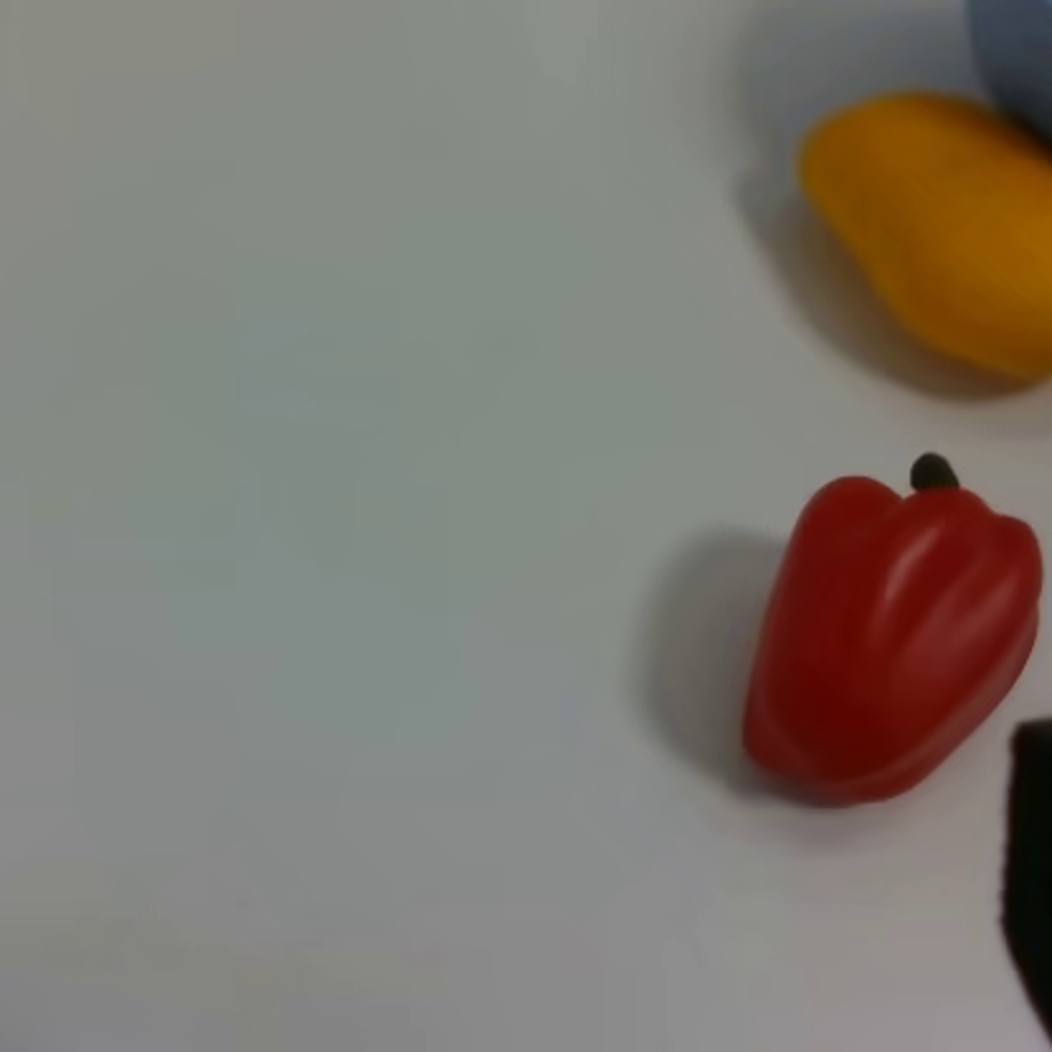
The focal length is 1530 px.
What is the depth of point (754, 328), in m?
0.43
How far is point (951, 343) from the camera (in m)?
0.40
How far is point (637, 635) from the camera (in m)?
0.37
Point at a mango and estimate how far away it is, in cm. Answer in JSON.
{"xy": [982, 239], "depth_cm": 39.6}
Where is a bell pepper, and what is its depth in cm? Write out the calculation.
Pixel: (901, 619)
Endpoints: (775, 593), (1018, 674)
Apparent size = sqrt((1018 - 775)^2 + (674 - 593)^2) = 256 px
Real size ≈ 5.1 cm
Depth = focal length * real size / apparent size = 1530 * 5.1 / 256 = 30.5 cm
